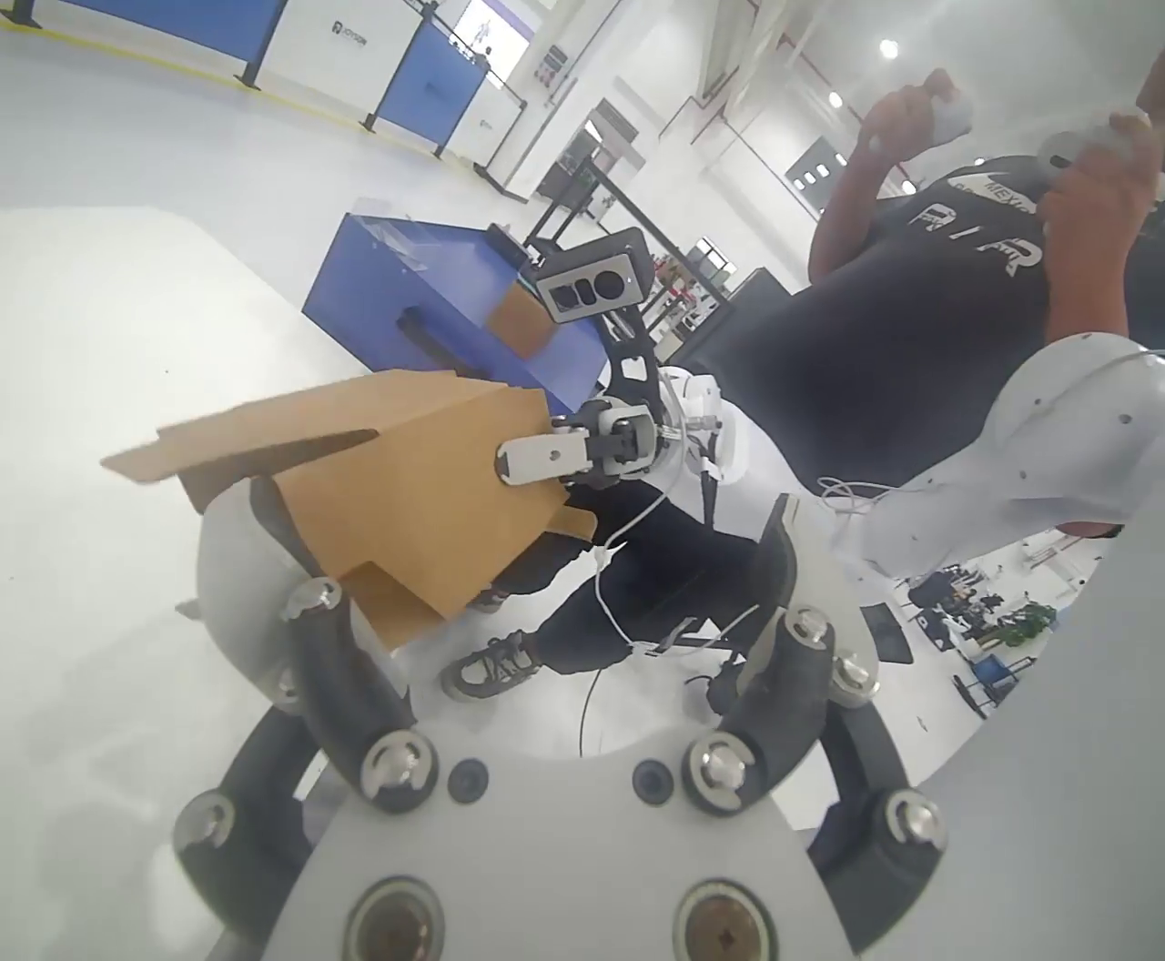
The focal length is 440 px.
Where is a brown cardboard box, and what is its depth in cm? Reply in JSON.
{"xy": [520, 321], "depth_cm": 64.1}
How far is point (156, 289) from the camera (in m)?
0.451
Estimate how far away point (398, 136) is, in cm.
419.8
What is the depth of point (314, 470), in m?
0.134
